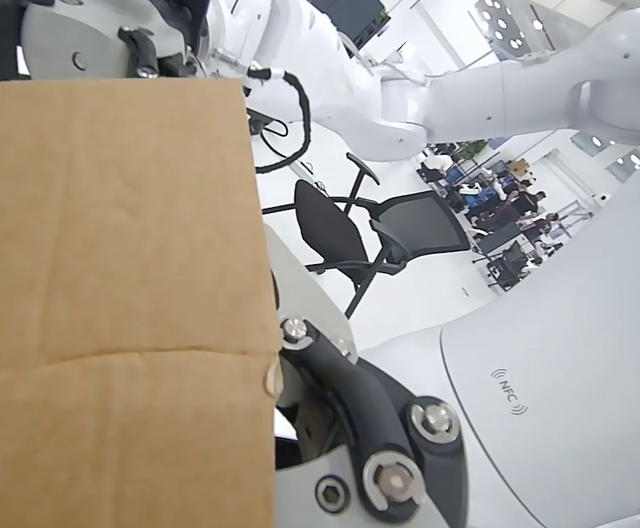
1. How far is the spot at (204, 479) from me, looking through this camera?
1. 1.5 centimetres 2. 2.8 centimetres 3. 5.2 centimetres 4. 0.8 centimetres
3
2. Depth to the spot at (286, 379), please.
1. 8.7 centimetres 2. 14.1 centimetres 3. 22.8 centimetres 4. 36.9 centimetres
1
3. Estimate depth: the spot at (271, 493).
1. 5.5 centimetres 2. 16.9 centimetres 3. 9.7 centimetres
1
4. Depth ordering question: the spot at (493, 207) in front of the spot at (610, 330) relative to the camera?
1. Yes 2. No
2
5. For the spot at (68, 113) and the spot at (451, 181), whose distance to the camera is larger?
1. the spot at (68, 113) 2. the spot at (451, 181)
2
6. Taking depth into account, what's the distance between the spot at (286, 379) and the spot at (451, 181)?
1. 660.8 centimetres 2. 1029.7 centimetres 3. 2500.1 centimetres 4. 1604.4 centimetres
1
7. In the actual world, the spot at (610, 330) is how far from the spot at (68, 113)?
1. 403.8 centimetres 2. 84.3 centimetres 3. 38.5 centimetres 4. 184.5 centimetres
3
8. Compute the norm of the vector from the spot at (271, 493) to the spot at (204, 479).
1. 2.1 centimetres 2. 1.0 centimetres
2
